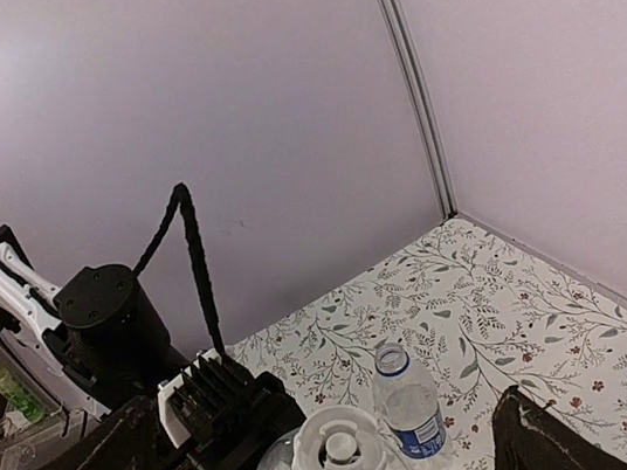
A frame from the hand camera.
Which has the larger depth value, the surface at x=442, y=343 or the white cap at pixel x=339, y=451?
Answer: The surface at x=442, y=343.
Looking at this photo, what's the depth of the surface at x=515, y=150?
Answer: Roughly 62 cm.
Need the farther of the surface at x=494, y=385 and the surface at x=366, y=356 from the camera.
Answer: The surface at x=366, y=356.
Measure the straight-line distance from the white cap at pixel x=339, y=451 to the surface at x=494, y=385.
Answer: Roughly 47 cm.
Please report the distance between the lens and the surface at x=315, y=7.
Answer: Roughly 65 cm.
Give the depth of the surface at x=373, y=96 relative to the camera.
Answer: Roughly 76 cm.
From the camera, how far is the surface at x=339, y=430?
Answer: Roughly 12 cm.
